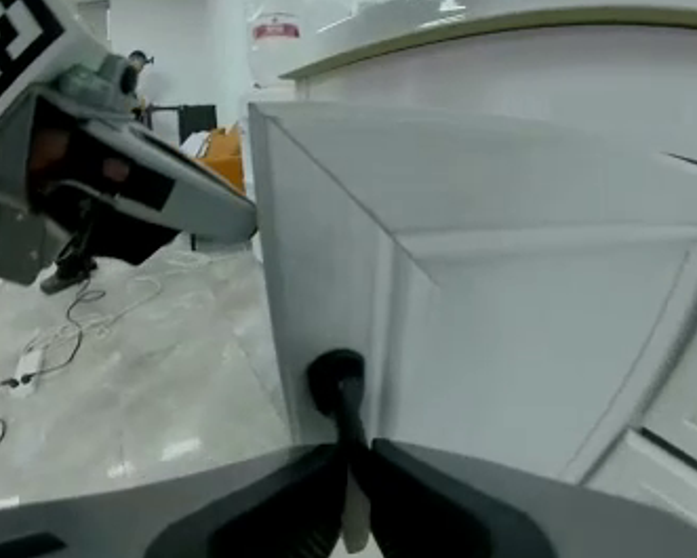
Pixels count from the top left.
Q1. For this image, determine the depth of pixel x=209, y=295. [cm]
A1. 133.1 centimeters

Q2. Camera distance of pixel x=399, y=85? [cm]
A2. 35.1 centimeters

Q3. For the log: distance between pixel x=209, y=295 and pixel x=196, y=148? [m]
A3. 2.152 meters

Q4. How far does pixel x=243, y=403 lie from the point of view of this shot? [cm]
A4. 78.4 centimeters

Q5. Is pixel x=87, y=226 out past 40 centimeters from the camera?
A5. No

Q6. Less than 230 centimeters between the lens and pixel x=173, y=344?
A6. Yes

